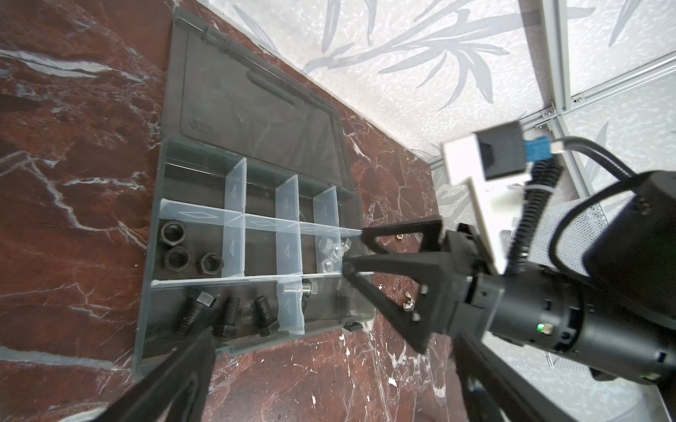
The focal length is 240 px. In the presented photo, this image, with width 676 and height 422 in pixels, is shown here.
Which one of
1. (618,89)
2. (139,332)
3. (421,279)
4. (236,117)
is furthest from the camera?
(618,89)

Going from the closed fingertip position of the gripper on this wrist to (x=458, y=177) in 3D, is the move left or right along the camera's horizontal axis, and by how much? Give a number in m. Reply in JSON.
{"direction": "right", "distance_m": 0.082}

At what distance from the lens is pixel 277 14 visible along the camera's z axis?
41.4cm

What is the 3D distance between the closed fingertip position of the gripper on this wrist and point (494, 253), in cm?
12.9

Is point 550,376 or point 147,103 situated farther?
point 550,376

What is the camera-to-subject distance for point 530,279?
165mm

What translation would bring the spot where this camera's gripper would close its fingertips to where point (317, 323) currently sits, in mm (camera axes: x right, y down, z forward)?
(-26, 99, 240)

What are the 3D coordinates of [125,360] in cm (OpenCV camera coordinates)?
(-18.3, 12.2, 20.5)

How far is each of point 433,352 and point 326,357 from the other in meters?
0.346

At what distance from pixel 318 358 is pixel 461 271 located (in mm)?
274

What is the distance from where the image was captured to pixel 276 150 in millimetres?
382

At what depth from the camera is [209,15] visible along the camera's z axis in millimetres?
361

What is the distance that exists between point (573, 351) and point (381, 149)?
1.795 feet

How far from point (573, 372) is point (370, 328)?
22.66 inches

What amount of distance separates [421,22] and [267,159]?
0.386m

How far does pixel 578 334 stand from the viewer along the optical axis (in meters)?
0.152

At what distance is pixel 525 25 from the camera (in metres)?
0.476

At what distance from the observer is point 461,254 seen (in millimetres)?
168

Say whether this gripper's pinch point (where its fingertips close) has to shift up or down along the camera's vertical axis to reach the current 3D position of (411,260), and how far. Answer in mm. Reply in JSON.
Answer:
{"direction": "up", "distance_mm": 19}

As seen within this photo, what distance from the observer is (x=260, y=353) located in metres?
0.286

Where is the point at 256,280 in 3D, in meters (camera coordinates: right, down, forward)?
(-0.092, 0.076, 0.274)

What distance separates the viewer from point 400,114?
26.46 inches

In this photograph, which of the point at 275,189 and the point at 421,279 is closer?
the point at 421,279

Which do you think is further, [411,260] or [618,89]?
[618,89]

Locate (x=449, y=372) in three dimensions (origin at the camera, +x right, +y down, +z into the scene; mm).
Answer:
(284, 384, 598)

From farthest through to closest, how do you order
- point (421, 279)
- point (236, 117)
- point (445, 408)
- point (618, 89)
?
point (618, 89), point (445, 408), point (236, 117), point (421, 279)

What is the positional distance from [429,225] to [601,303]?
118 millimetres
